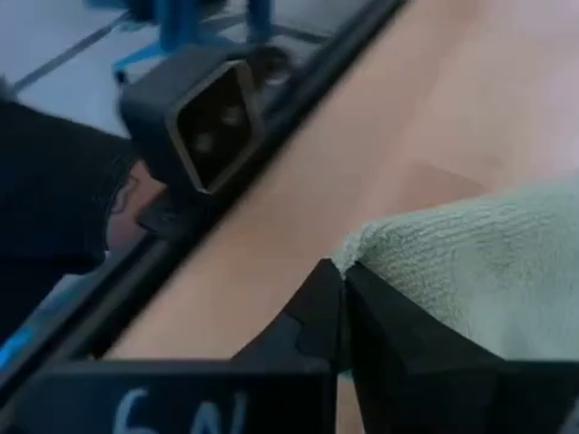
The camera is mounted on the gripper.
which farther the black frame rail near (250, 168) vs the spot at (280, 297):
the black frame rail near (250, 168)
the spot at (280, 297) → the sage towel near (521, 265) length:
0.09 m
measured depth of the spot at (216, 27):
1.34 m
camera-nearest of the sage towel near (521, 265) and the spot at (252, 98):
the sage towel near (521, 265)
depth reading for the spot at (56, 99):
1.30 m
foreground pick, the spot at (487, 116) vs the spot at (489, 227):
the spot at (489, 227)
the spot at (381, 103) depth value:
0.21 m
